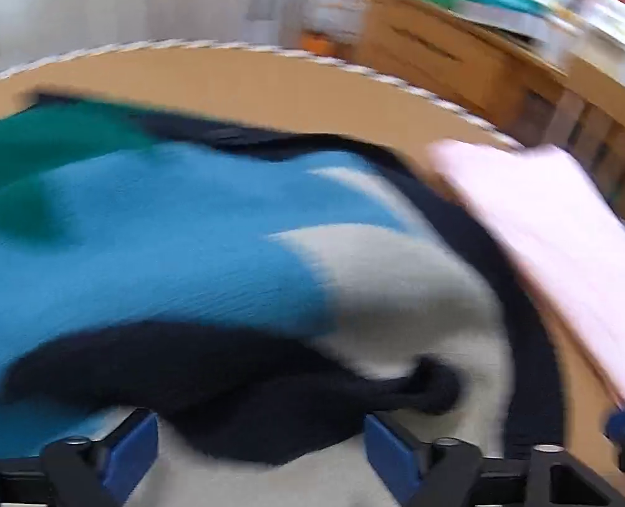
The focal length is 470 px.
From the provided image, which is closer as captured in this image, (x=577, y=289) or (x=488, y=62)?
(x=577, y=289)

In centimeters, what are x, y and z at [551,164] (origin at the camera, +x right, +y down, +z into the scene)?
(26.0, -10.2, 45.1)

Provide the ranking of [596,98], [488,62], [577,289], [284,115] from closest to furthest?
[577,289], [284,115], [596,98], [488,62]

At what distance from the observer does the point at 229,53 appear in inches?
21.24

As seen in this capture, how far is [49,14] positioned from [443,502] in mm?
1240

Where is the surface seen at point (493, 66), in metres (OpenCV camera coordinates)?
(0.361, -0.375, 0.817)

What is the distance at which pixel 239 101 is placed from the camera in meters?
0.443

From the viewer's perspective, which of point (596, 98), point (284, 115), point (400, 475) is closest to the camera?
point (400, 475)

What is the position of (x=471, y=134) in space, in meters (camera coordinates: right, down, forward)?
(0.185, -0.139, 0.503)

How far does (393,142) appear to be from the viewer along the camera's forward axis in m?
0.441

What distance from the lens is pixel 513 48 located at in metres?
0.766

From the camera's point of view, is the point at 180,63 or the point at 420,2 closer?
the point at 180,63

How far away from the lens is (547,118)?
2.579 feet

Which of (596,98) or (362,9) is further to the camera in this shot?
(362,9)

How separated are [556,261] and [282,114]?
0.923 ft

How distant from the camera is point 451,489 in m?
0.074

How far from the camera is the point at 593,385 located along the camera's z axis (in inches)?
10.81

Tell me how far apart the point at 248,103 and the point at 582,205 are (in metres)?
0.346

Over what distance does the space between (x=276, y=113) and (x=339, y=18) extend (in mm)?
878

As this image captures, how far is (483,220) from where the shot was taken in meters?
0.367

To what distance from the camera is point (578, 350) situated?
294mm

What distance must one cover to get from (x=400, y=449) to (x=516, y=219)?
31.4 cm

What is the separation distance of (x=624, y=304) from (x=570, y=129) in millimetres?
534
